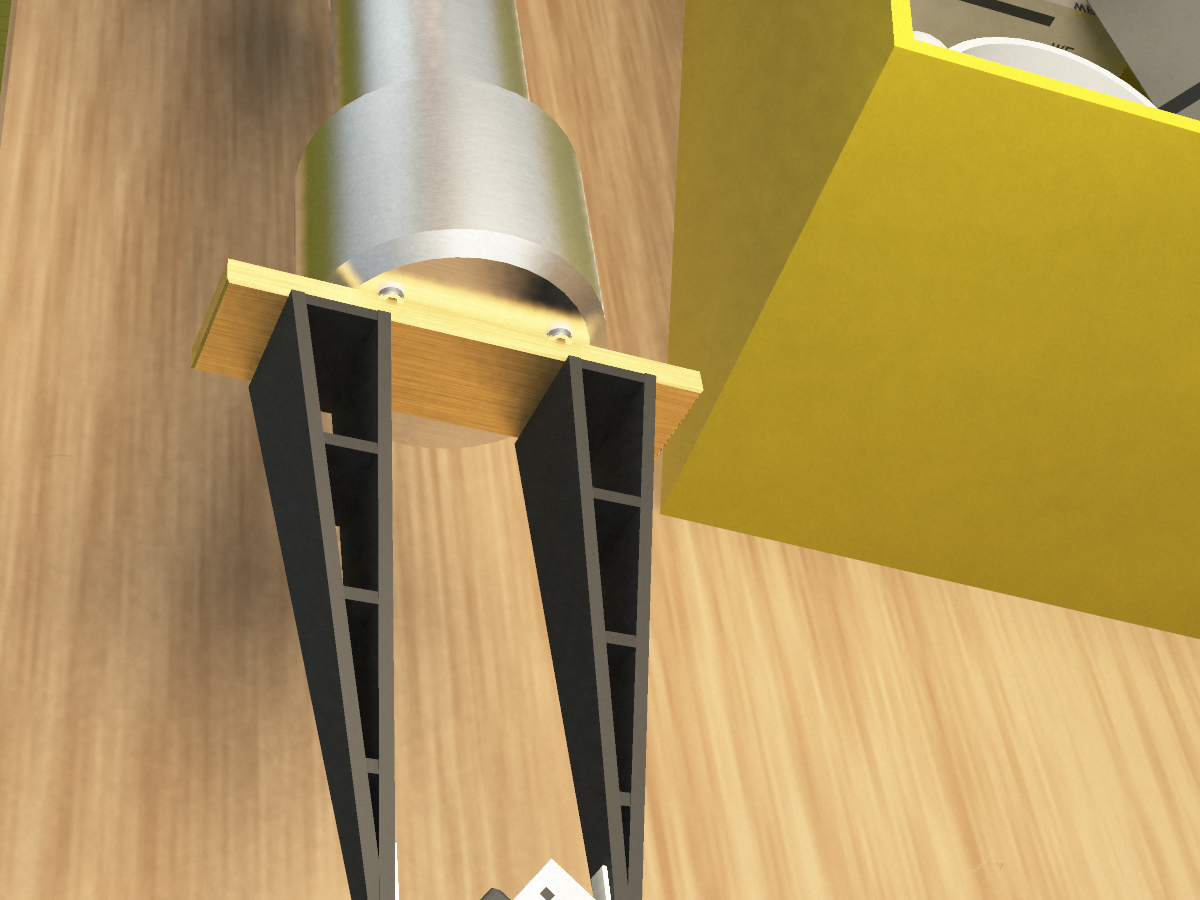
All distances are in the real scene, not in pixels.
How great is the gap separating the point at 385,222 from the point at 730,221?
201mm

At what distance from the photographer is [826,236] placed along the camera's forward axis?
42.5 cm

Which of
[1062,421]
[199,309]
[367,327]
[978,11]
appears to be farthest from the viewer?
[978,11]

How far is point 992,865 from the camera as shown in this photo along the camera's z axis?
1.514 ft

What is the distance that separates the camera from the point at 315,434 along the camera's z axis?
295 mm

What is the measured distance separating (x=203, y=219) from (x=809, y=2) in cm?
19.2

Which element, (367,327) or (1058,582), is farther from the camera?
(1058,582)

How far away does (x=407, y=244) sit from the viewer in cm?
31.8

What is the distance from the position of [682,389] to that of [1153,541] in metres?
0.217

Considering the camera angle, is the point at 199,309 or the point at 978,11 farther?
the point at 978,11

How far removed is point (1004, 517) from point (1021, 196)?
0.118 metres

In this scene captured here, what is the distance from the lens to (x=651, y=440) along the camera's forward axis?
329 millimetres

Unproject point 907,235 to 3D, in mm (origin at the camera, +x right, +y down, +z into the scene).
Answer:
(74, -52, 423)

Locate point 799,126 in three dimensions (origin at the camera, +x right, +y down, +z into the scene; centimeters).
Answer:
(5.1, -8.3, 45.1)

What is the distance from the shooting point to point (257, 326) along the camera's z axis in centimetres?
31.7

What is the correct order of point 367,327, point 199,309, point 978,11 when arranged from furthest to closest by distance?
1. point 978,11
2. point 199,309
3. point 367,327

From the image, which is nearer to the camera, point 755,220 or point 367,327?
point 367,327

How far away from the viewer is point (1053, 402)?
0.463 metres

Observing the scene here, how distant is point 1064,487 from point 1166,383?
46 mm

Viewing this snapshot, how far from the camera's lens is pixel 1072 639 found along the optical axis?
0.521 m

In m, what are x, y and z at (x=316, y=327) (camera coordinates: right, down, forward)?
(-0.051, -0.022, 0.316)

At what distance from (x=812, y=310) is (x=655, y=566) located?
0.305 feet

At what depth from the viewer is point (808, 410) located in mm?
471
